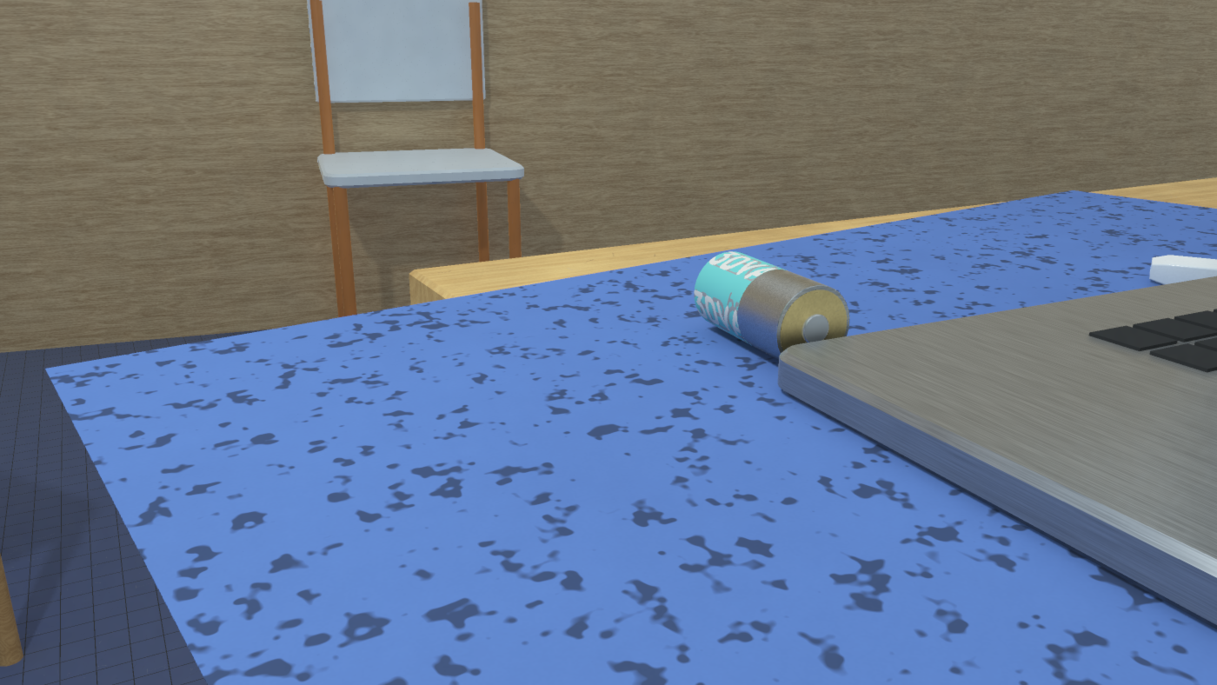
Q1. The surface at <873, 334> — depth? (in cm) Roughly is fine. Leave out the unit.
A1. 27

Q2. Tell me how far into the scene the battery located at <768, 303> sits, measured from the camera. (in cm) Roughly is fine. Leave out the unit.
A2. 28

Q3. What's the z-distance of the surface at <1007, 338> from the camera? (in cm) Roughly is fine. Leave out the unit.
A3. 27

